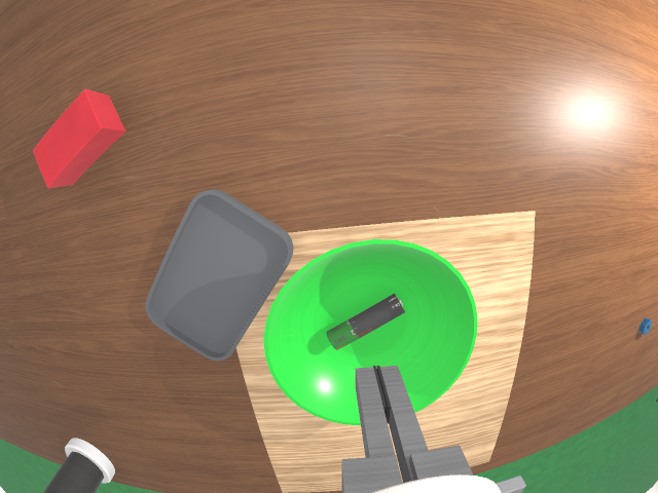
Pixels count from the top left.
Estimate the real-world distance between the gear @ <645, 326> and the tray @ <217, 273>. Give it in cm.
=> 55.5 cm
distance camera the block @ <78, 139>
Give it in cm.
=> 18.8 cm
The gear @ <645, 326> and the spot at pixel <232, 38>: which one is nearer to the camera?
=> The spot at pixel <232, 38>
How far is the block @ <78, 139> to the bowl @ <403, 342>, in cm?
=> 32.8 cm
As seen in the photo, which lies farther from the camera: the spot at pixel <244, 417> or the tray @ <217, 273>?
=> The spot at pixel <244, 417>
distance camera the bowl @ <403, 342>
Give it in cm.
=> 27.0 cm
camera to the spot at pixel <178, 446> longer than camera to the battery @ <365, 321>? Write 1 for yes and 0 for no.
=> 1
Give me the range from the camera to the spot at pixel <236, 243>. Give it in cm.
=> 24.7 cm
